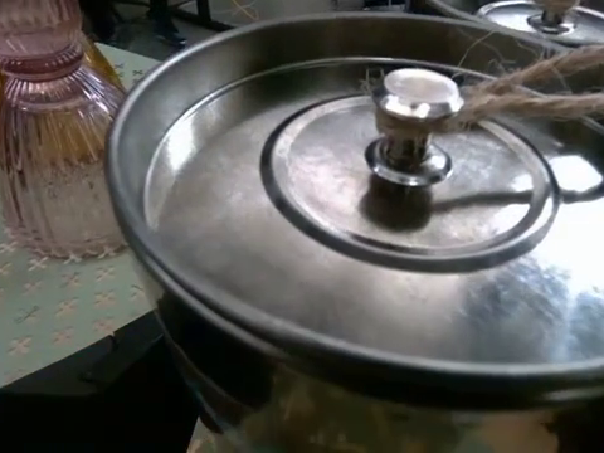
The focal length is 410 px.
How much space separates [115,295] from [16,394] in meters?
0.278

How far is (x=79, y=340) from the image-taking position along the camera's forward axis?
279 mm

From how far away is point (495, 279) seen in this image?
77mm

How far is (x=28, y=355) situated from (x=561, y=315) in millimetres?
306

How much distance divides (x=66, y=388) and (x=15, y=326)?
28.1 cm

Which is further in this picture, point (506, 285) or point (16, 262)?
point (16, 262)

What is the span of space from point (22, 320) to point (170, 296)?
289 millimetres

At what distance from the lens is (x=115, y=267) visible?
0.319 metres

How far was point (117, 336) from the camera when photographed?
7.5cm

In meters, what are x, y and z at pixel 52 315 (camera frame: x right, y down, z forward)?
(-0.171, 0.061, 0.292)

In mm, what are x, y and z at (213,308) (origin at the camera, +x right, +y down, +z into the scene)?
(-12, 11, 56)

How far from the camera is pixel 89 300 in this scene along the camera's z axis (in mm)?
300

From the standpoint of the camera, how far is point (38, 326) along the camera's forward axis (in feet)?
0.938

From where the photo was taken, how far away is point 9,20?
200mm

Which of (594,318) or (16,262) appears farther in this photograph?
(16,262)

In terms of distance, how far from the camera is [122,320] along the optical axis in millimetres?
289
